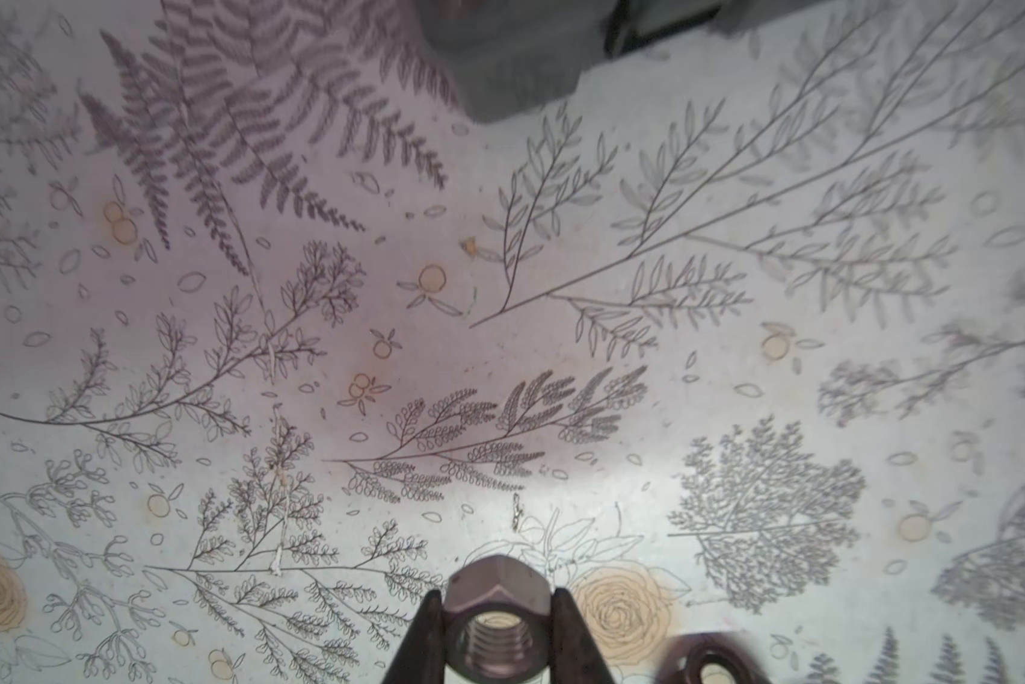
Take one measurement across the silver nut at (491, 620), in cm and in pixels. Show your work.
Real size ≈ 2.2 cm
Edge pixels: (444, 619), (548, 622)
Apparent size = sqrt((548 - 444)^2 + (622 - 619)^2) = 104 px
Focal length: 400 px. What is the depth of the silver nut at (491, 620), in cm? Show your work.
Distance from the camera = focal length * real size / apparent size = 400 * 2.2 / 104 = 8.5 cm
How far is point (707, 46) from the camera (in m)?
0.11
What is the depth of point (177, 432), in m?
0.15
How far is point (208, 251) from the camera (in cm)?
13.5
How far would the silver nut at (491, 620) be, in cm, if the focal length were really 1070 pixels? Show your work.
Distance from the camera = focal length * real size / apparent size = 1070 * 2.2 / 104 = 22.6 cm
